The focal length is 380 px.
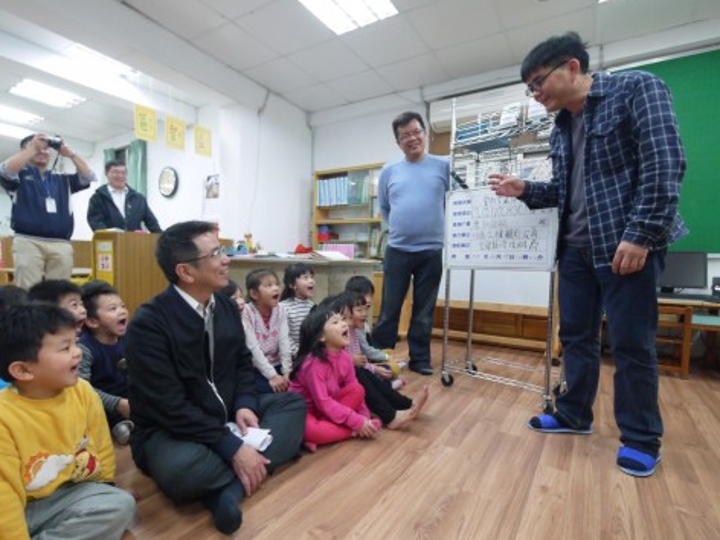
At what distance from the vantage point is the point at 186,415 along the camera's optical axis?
3.22 ft

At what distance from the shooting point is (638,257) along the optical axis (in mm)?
1202

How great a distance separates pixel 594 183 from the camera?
1356 millimetres

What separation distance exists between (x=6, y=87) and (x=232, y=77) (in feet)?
8.82

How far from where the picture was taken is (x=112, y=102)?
172 inches

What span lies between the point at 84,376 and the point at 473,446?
57.9 inches

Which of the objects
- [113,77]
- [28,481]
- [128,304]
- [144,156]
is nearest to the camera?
[28,481]

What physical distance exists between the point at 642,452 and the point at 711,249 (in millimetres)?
2345

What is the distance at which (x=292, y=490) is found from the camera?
1.07m

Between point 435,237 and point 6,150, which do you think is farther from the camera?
point 6,150

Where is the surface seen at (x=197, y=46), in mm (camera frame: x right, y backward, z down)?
(-1445, -3359, -1969)

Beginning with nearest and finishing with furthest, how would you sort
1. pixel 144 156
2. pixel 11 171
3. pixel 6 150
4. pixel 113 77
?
1. pixel 11 171
2. pixel 113 77
3. pixel 144 156
4. pixel 6 150

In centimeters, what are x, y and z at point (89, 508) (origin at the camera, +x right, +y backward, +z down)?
(-59, -78, 52)

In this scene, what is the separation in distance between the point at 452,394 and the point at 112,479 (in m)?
1.53

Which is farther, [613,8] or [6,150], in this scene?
[6,150]

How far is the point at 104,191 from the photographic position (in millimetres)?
2820

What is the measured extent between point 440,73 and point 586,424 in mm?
3302

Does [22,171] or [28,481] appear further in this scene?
[22,171]

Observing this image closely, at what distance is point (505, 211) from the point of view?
1951 millimetres

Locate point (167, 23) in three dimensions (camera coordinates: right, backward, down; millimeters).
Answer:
(-1551, -3035, -1964)

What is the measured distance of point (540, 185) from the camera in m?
1.67

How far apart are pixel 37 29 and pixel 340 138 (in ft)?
9.55

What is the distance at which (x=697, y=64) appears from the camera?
2905 mm
